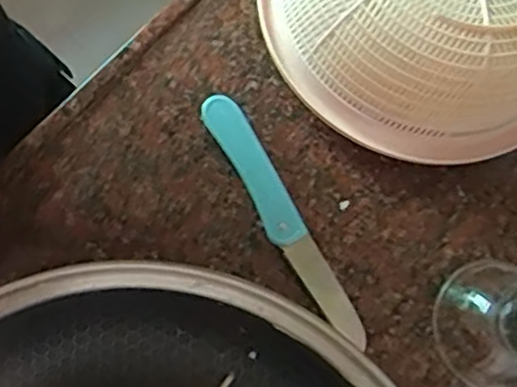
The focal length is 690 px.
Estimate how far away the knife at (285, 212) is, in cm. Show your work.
Edges: (215, 95), (361, 351)
Real size across the view ≈ 17.7 cm
Size in the image = √((361 - 215)² + (351 - 95)²) = 295 px
Distance from the camera = focal length × real size / size in the image = 690 × 17.7 / 295 = 41.4 cm
